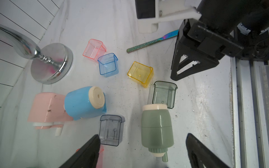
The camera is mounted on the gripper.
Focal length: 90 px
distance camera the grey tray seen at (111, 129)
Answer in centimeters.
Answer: 24.2 cm
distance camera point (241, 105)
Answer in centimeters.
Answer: 21.4 cm
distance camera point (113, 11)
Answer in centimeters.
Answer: 37.5 cm
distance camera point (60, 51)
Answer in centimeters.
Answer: 32.7 cm
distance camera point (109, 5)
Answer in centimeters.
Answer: 39.0 cm
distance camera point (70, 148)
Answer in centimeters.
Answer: 24.4 cm
